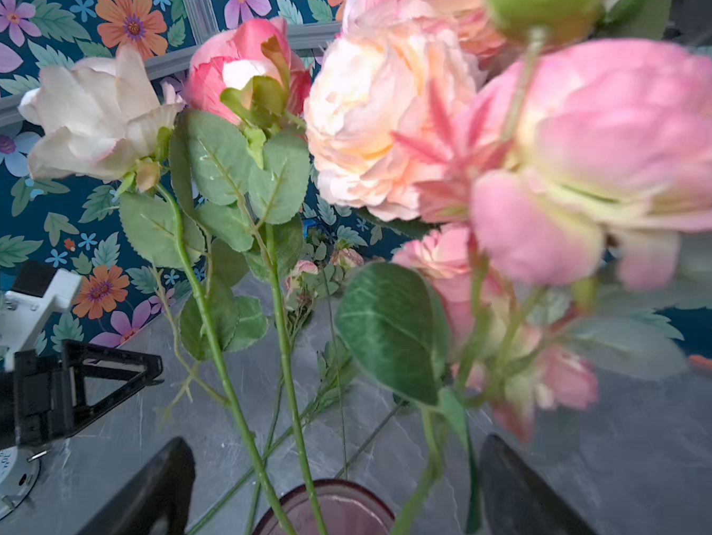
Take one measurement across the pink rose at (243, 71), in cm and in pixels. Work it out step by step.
Real size: about 6.8 cm
Endpoints: (187, 80), (302, 62)
Size in the image = sqrt((302 - 187)^2 + (80 - 62)^2) = 116 px
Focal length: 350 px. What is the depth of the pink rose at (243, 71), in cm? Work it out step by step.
Depth = focal length * real size / size in the image = 350 * 6.8 / 116 = 20.5 cm
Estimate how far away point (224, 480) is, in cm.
44.9
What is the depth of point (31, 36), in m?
0.51
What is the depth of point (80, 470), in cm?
48.8
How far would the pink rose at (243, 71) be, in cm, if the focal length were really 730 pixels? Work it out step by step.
Depth = focal length * real size / size in the image = 730 * 6.8 / 116 = 42.8 cm
